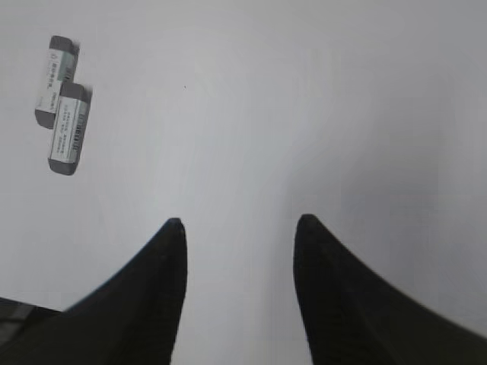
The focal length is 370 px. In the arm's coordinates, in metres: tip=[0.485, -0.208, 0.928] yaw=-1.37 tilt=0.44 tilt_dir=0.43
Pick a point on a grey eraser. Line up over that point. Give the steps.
Grey eraser: pixel (59, 66)
Going straight down, the gripper lands at: (259, 204)
Error right in the image ≈ -0.141 m
Error up in the image ≈ 0.099 m
Image right, in the arm's axes = (cos(yaw), sin(yaw)) = (cos(-1.37), sin(-1.37)) = (0.199, -0.980)
Image up, in the arm's axes = (-sin(yaw), cos(yaw)) = (0.980, 0.199)
Move = error right × image right + error up × image up = -0.141 × (0.199, -0.980) + 0.099 × (0.980, 0.199) = (0.069, 0.158) m
New position = tip + move = (0.485, -0.208) + (0.069, 0.158) = (0.554, -0.050) m
Distance to move = √(0.069² + 0.158²) = 0.172 m
Already lined up (within 0.02 m)? 0.172 ≥ 0.02, so no
